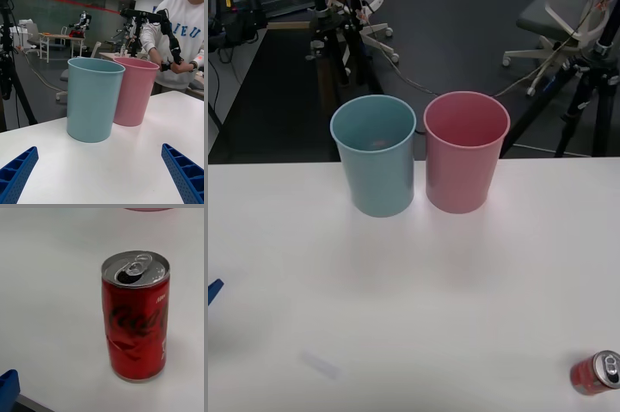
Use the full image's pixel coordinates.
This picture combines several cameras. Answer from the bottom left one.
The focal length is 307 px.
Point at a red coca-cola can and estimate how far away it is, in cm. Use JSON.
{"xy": [136, 316], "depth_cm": 22.4}
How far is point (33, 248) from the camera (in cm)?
49.0
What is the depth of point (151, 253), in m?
0.246
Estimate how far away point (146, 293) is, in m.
0.213
